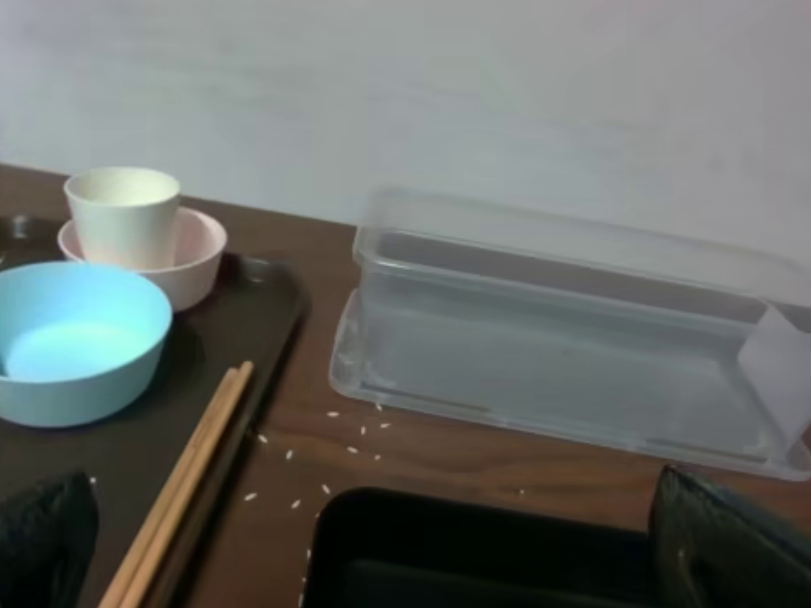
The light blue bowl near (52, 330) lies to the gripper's left.
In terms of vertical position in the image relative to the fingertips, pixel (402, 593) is further down.
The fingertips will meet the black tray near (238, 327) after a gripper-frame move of 94 mm left, 114 mm down and 303 mm forward.
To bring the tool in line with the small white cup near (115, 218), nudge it left.
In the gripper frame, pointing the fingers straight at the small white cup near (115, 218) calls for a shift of 164 mm left and 26 mm down.
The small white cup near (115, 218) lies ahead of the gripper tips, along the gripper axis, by 286 mm.
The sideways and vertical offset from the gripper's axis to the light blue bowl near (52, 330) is 200 mm left and 90 mm down.
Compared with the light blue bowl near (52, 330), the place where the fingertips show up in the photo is lower.
